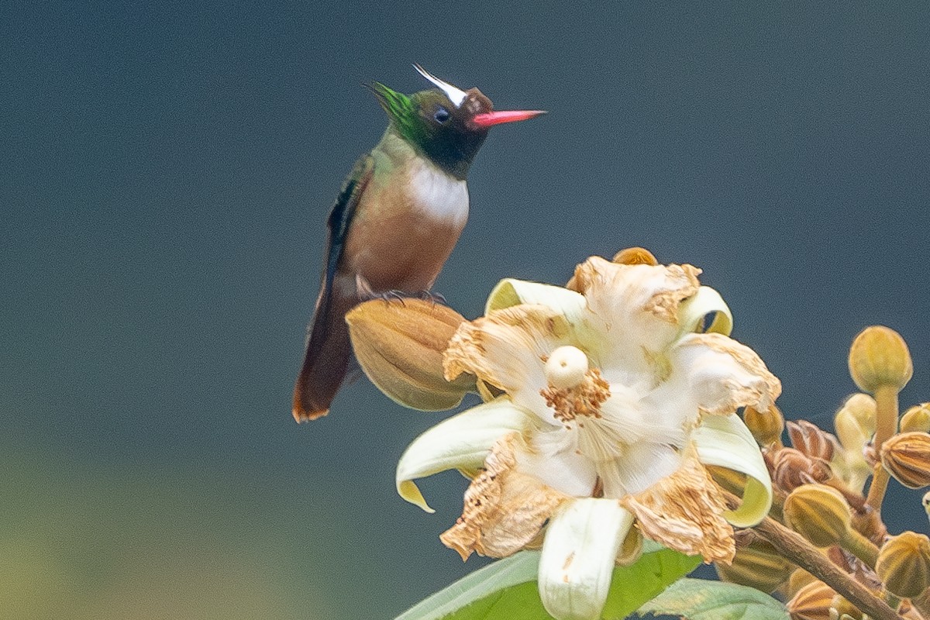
- the surface at x=607, y=442 vs the surface at x=361, y=207 nearer: the surface at x=607, y=442
- the hummingbird depth estimate: 11.5 in
- the surface at x=517, y=509 distance from lens: 7.8 in
